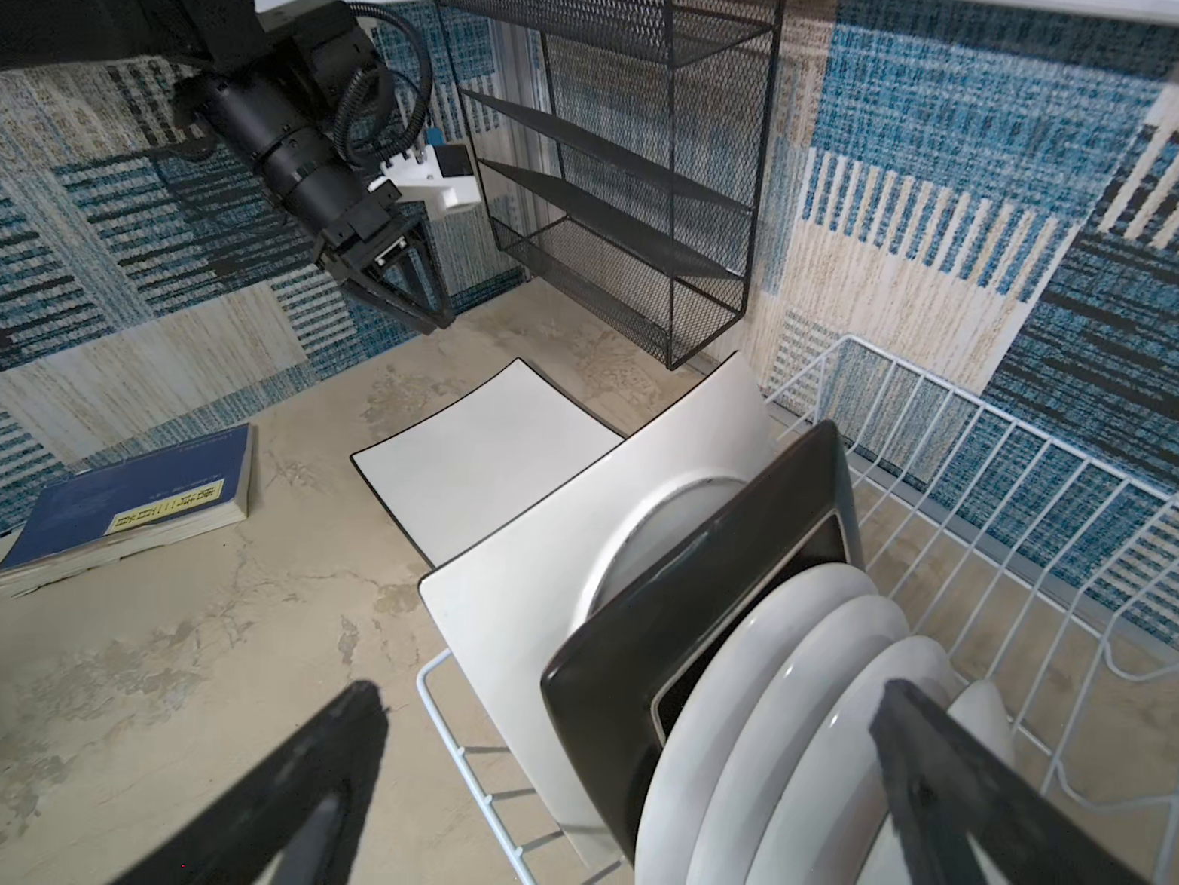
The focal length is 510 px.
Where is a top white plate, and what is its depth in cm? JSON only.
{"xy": [505, 597], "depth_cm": 22.0}
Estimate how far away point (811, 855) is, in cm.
18.2
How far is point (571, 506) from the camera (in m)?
0.232
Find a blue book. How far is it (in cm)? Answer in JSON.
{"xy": [174, 494], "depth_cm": 49.2}
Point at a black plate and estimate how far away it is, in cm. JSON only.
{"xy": [621, 675], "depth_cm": 20.2}
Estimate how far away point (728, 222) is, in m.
0.514
